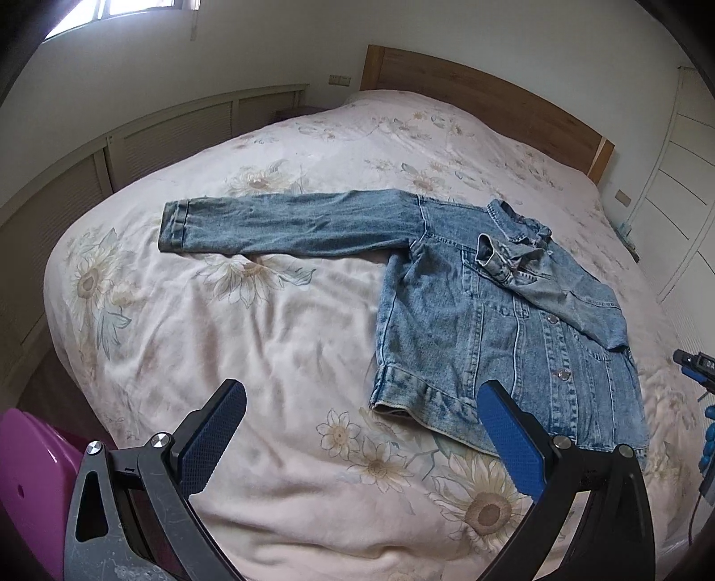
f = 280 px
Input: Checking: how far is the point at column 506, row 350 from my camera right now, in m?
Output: 0.286
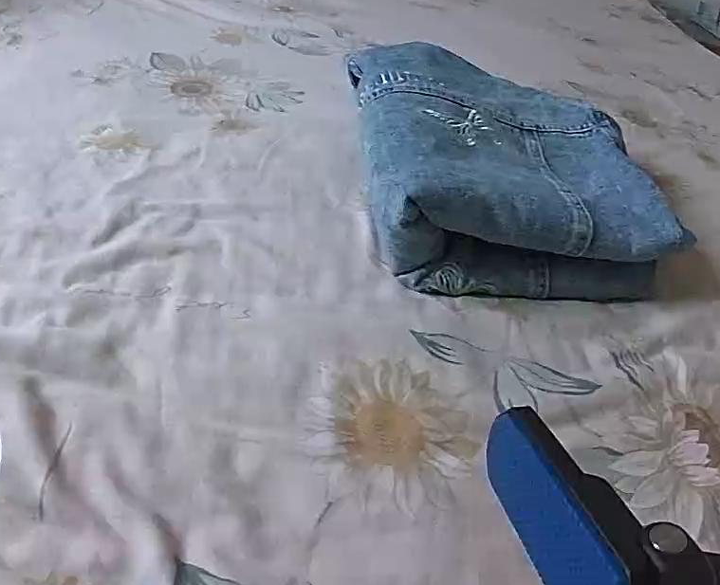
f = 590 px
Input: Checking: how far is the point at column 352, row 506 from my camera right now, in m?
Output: 0.279
